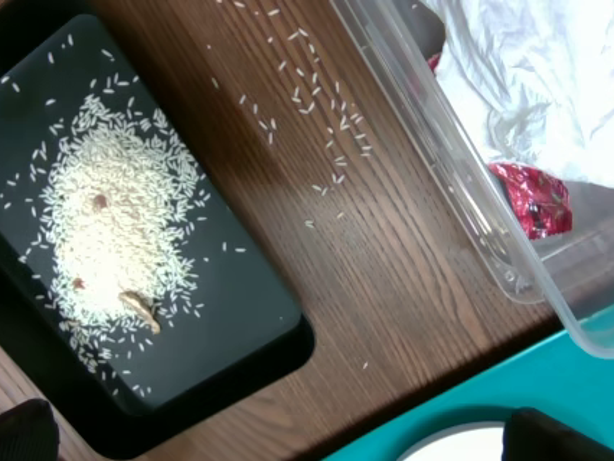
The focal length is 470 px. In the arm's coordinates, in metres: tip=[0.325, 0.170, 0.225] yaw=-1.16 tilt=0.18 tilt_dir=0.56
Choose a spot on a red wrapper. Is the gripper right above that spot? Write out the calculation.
Red wrapper: pixel (538, 193)
Going straight down, the gripper lands at: (292, 215)
Error right in the picture ≈ 0.149 m
Error up in the picture ≈ 0.021 m
Picture right, in the arm's axes = (cos(yaw), sin(yaw)) = (cos(-1.16), sin(-1.16)) = (0.399, -0.917)
Picture up, in the arm's axes = (-sin(yaw), cos(yaw)) = (0.917, 0.399)
Move = error right × picture right + error up × picture up = 0.149 × (0.399, -0.917) + 0.021 × (0.917, 0.399) = (0.079, -0.128) m
Goal = tip + move = (0.325, 0.170) + (0.079, -0.128) = (0.404, 0.042) m
Length of the move = √(0.079² + (-0.128)²) = 0.150 m
Lined up (within 0.02 m)? 0.150 ≥ 0.02, so no
